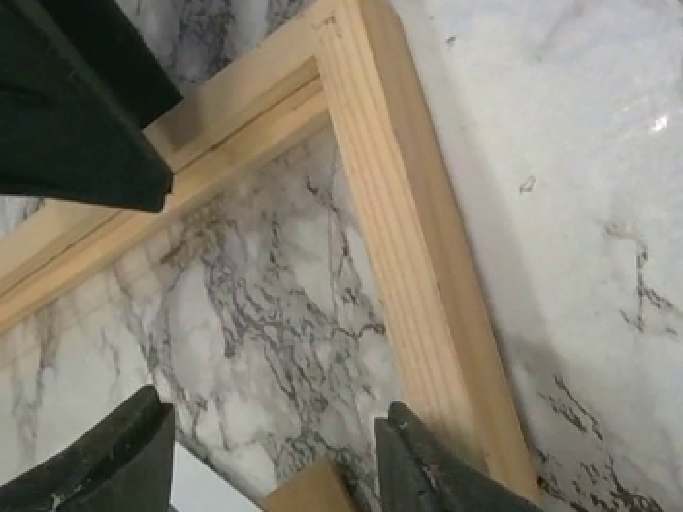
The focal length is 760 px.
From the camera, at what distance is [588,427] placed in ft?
0.511

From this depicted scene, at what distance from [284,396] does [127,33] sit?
0.360 ft

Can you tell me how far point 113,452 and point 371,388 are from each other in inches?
3.47

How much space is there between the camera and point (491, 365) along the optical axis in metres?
0.165

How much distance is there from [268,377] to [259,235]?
41 millimetres

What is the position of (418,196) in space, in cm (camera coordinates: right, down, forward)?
(1.7, -1.3, 17.0)

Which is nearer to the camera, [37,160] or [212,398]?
[37,160]

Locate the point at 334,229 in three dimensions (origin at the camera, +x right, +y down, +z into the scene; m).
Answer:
(-0.002, -0.007, 0.203)

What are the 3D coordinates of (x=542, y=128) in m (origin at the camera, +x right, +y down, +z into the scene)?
(0.044, -0.028, 0.174)

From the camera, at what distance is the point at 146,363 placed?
0.237 m

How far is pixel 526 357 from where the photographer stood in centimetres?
16.6

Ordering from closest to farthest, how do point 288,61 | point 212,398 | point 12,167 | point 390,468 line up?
point 390,468, point 12,167, point 288,61, point 212,398

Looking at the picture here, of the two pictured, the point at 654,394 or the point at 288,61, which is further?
the point at 288,61

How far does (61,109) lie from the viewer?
17.1cm

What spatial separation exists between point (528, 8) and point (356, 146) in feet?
0.166

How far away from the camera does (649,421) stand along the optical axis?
0.149m

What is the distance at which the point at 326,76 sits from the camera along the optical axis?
18.8 cm

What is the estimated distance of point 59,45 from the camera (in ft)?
0.541

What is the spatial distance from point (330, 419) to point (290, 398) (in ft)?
0.048

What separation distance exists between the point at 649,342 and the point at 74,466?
111mm

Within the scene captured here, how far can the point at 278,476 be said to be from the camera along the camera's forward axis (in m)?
0.199

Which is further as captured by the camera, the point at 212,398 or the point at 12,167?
the point at 212,398

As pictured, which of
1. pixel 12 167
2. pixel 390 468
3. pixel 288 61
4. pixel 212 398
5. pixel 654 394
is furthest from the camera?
pixel 212 398
